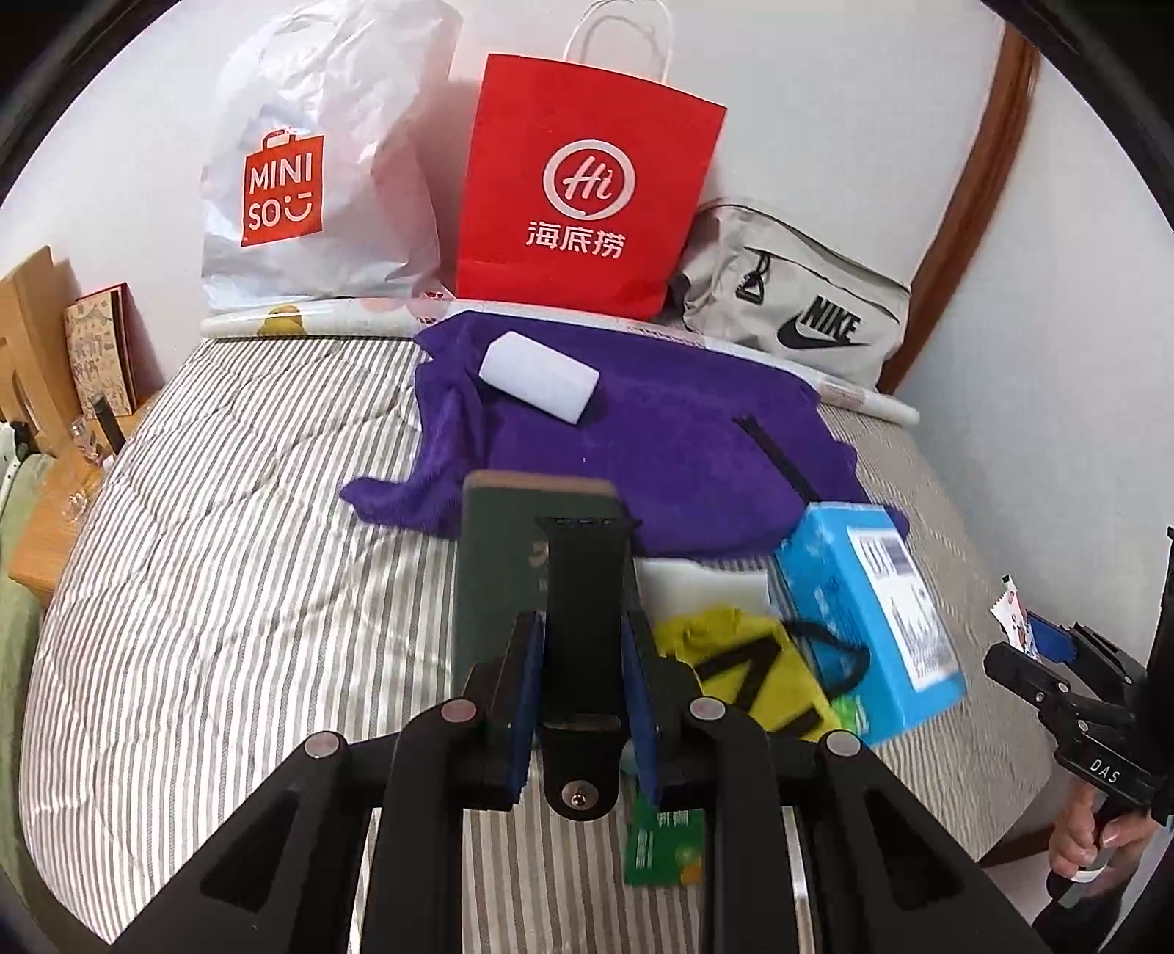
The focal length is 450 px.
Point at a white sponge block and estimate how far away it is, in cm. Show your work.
Position in the image: (532, 372)
Opposite edges: (486, 350), (588, 399)
Apparent span = √((588 − 486)² + (399 − 350)²) = 113 px
True span ≈ 8.1 cm
Distance from the camera = focal length × true span ÷ apparent span = 450 × 8.1 ÷ 113 = 32.3 cm
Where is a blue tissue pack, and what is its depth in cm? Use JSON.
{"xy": [845, 568], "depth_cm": 23.6}
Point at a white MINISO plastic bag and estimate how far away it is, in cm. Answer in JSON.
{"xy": [315, 194], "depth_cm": 25.0}
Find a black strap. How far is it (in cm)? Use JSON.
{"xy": [748, 422], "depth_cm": 40.1}
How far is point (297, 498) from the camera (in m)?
0.247
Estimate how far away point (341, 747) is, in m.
0.065
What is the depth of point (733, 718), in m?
0.075
